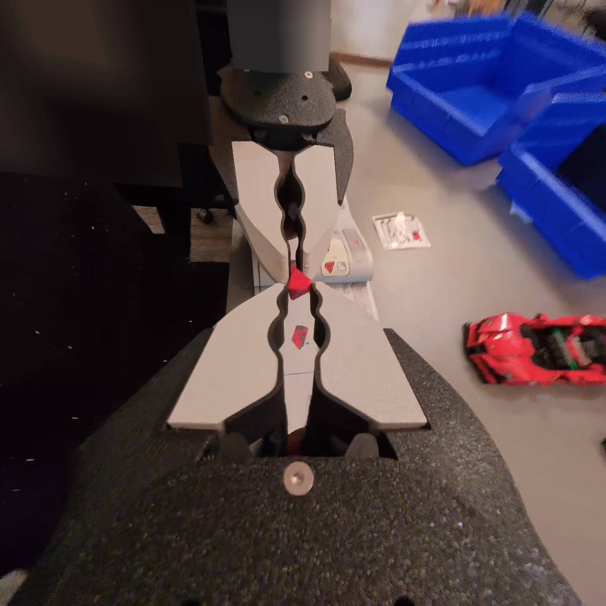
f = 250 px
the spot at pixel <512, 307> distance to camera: 0.297 m
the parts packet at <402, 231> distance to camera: 0.327 m
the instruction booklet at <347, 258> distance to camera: 0.267 m
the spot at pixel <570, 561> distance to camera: 0.196 m
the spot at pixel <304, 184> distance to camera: 0.153 m
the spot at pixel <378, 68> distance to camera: 0.520 m
